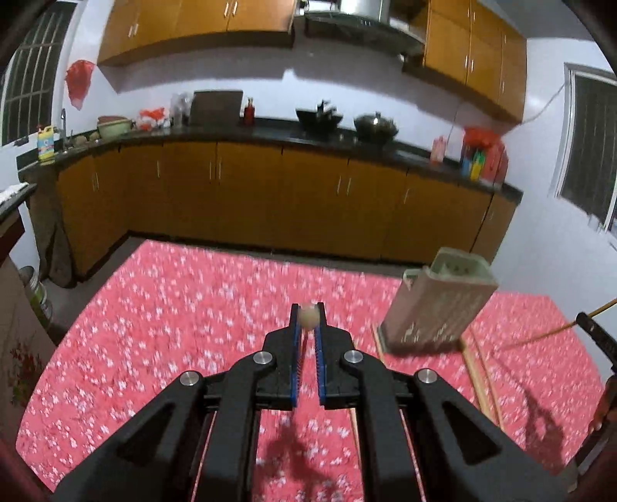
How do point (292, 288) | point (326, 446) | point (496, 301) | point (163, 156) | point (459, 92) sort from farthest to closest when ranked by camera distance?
point (459, 92), point (163, 156), point (496, 301), point (292, 288), point (326, 446)

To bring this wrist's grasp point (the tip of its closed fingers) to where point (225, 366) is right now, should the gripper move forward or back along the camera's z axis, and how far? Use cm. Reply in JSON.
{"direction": "forward", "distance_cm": 11.6}

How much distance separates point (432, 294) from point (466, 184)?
5.083 feet

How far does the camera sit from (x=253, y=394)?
62mm

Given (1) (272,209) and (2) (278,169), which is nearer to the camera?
(2) (278,169)

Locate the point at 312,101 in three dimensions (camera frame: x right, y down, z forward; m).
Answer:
(0.035, -1.132, 1.559)

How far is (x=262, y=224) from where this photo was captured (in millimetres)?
1471

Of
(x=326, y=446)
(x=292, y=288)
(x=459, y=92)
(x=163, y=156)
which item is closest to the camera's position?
(x=326, y=446)

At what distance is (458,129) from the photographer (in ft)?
5.345

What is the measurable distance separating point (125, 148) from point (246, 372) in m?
1.739

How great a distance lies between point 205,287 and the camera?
0.352 m

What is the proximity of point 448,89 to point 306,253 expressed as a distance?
1839 mm

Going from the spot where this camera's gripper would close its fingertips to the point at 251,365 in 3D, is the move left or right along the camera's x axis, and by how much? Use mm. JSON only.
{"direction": "left", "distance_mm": 19}

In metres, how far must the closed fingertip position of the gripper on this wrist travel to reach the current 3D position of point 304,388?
0.167

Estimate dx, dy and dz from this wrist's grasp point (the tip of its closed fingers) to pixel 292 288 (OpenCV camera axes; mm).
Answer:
(-25, 27, 259)

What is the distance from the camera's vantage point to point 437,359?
0.295 m

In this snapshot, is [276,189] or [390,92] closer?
[276,189]

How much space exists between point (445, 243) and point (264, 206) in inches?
52.11

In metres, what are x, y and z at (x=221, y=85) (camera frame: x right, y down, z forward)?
(-0.675, -1.294, 1.442)

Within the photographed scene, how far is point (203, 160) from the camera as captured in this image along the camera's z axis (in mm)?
1230

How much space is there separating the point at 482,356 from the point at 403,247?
4.476ft

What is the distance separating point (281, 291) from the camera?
1.245ft

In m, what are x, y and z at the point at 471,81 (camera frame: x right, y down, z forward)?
(1.216, -1.257, 1.106)

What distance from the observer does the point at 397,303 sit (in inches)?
11.56

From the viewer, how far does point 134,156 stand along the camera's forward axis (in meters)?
1.158

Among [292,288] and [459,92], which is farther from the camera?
[459,92]

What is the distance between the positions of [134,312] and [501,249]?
2385 mm
